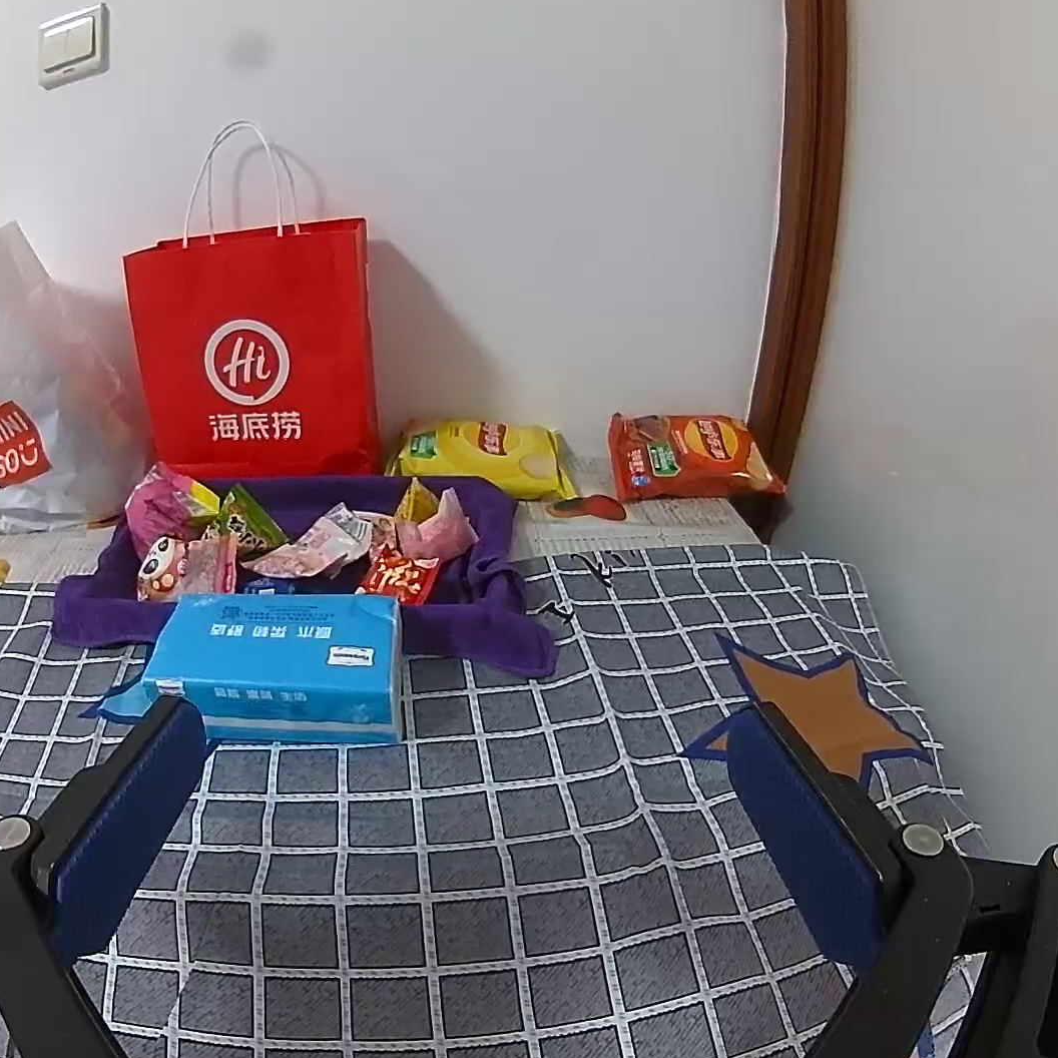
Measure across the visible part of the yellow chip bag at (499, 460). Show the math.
True size ~ 17.6 cm
Opposite edges: (395, 452), (567, 466)
Apparent size = sqrt((567 - 395)**2 + (466 - 452)**2) = 173 px
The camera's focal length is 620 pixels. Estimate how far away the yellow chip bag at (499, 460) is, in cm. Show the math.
Depth = focal length * true size / apparent size = 620 * 17.6 / 173 = 63.1 cm
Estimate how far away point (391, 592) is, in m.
0.44
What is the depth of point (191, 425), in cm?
56.1
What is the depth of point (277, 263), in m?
0.48
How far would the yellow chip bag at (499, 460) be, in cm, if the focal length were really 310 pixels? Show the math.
Depth = focal length * true size / apparent size = 310 * 17.6 / 173 = 31.5 cm
